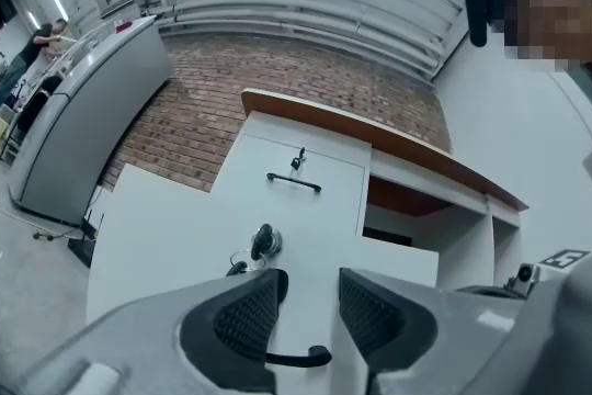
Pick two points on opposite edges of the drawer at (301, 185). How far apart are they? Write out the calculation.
Actual size ≈ 31.3 cm
Edges: (222, 166), (361, 201)
Size in pixels = sqrt((361 - 222)^2 + (201 - 166)^2) = 143 px
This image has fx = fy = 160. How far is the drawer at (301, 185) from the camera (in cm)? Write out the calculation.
Distance from the camera = focal length * actual size / size in pixels = 160 * 31.3 / 143 = 35.0 cm
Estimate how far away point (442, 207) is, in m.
0.641
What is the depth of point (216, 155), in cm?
92.7
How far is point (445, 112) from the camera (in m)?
1.449
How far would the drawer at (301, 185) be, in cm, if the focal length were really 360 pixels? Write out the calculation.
Distance from the camera = focal length * actual size / size in pixels = 360 * 31.3 / 143 = 78.8 cm
